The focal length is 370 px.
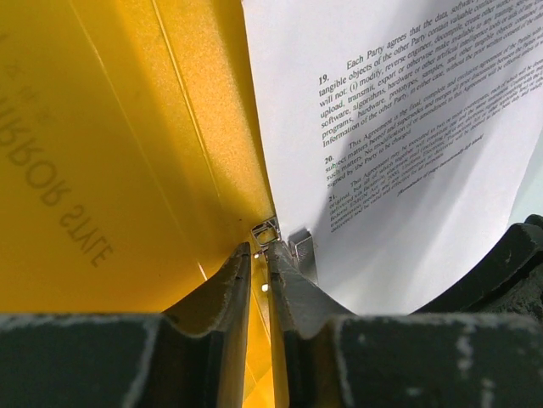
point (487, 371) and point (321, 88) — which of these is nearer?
point (487, 371)

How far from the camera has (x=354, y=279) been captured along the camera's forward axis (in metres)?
0.212

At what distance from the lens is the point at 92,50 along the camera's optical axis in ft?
0.246

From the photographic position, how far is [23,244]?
0.278ft

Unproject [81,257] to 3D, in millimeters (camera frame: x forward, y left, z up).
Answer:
(97, 52, -14)

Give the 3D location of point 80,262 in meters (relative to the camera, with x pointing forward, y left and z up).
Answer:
(0.097, 0.052, -0.016)

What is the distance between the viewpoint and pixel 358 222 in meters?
0.180

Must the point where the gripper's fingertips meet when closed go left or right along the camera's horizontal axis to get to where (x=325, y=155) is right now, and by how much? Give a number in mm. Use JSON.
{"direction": "right", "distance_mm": 26}

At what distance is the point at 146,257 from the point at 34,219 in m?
0.036

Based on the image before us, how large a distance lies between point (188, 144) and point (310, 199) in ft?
0.204

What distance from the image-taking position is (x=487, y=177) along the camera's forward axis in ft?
0.801

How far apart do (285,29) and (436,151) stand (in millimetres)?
119

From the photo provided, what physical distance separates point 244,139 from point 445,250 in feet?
0.728

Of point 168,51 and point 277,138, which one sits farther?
point 277,138

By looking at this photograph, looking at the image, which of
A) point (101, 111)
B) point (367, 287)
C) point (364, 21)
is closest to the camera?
point (101, 111)

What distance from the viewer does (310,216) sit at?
0.506ft

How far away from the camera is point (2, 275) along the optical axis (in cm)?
8.5

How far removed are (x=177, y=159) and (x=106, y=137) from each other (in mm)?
21

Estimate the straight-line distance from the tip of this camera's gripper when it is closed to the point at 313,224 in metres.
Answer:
0.028

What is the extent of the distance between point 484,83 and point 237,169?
0.134m

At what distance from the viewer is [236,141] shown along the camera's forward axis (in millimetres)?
112

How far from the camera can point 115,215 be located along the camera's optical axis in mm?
98

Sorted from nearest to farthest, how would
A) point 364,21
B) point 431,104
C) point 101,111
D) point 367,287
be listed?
1. point 101,111
2. point 364,21
3. point 431,104
4. point 367,287

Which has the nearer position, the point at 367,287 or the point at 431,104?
the point at 431,104

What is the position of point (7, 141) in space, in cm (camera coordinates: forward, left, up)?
(7.3, 5.4, 1.3)

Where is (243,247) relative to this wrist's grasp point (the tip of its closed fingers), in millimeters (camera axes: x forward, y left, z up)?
(-15, 4, 3)

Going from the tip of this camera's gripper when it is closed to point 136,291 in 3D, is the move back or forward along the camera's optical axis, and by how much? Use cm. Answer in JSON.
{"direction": "back", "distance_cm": 3.3}
